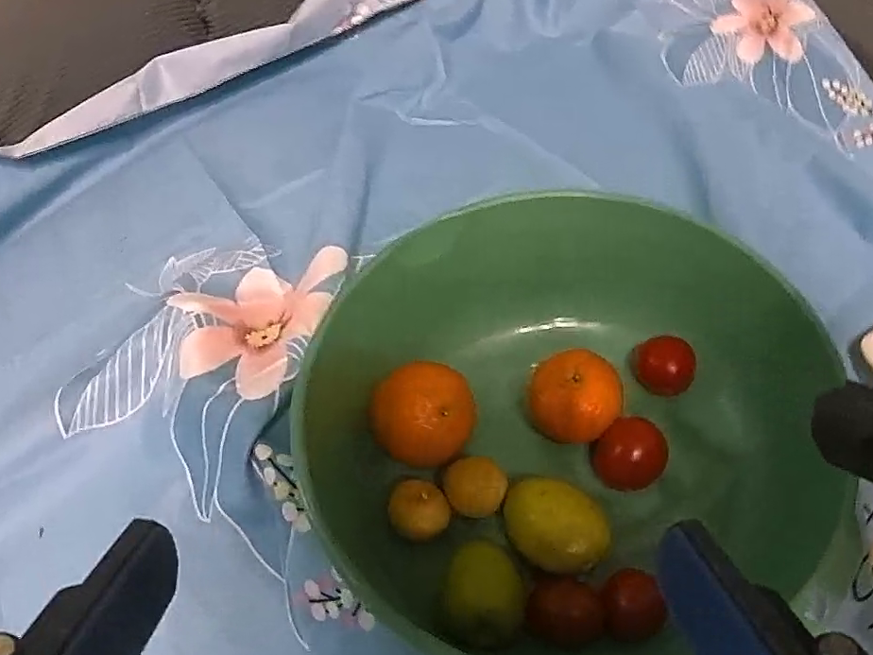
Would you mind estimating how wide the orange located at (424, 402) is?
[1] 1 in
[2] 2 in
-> 2
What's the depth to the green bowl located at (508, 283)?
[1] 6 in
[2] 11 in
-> 2
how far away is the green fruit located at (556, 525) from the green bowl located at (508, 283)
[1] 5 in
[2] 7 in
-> 1
